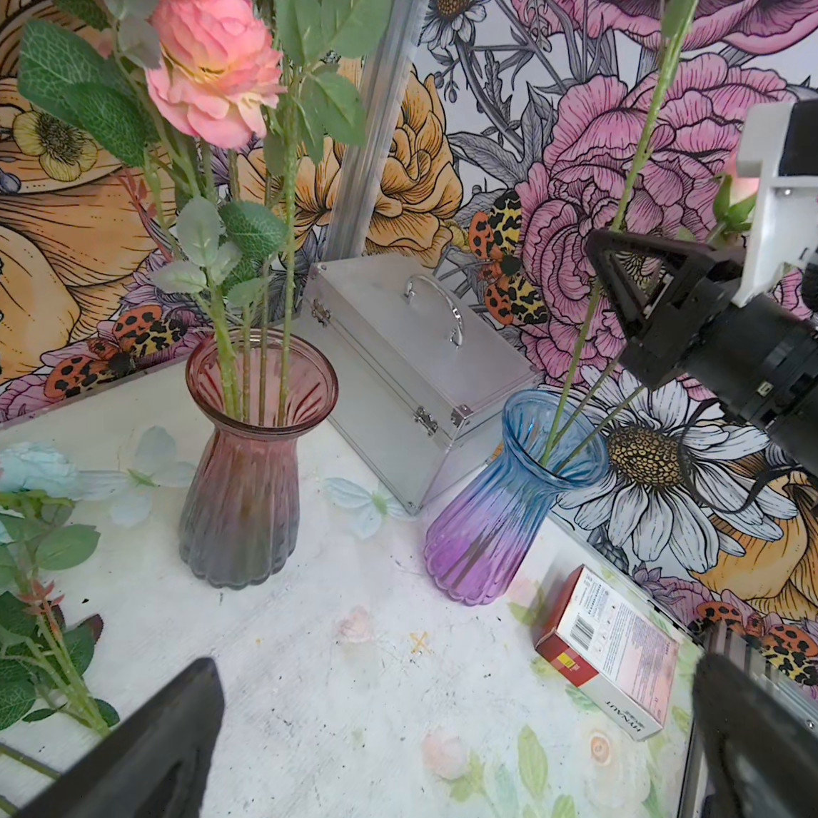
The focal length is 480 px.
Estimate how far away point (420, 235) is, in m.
0.68
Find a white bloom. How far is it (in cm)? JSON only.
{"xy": [129, 486], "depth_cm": 47.3}
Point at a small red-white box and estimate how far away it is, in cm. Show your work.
Pixel: (600, 644)
Edges: (582, 690), (646, 617)
Size in the image = √((646 − 582)² + (690 − 617)²) = 97 px
Actual size ≈ 11.1 cm
Depth = focal length × actual size ÷ size in the image = 480 × 11.1 ÷ 97 = 54.9 cm
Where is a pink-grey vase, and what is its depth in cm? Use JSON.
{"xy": [238, 522], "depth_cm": 38.9}
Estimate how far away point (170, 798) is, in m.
0.08
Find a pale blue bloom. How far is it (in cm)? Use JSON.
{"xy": [33, 465], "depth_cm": 39.2}
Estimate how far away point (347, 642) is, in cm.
45.6
